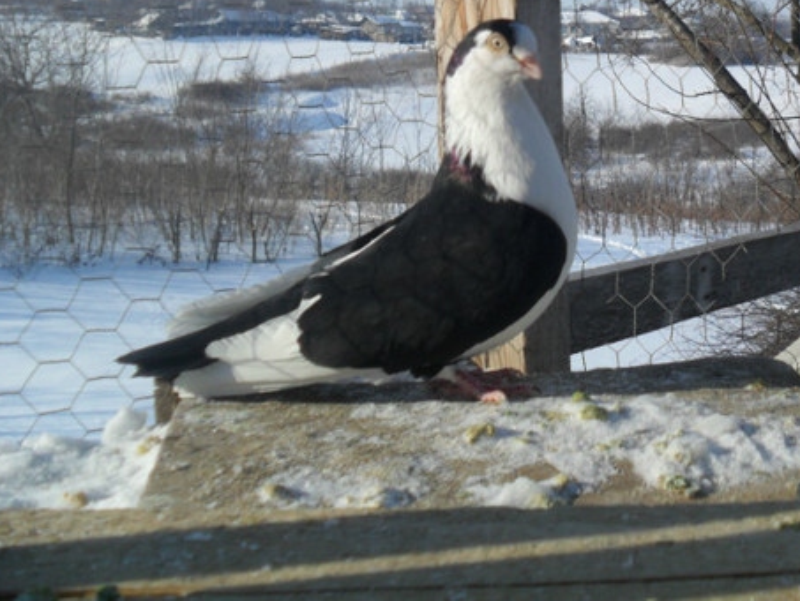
The camera's distance to the black and white pigeon at (408, 257) comes out to 87 centimetres.
The real-world distance between the wooden plank at (744, 267) and the black and white pigeon at (408, 257) is approximately 47 centimetres.
Along the camera's viewing axis, the wooden plank at (744, 267) is 128 centimetres out.
The spot at pixel (179, 260) sits 113 centimetres from the camera.
The picture puts the spot at pixel (783, 448) at a depth of 80 centimetres.
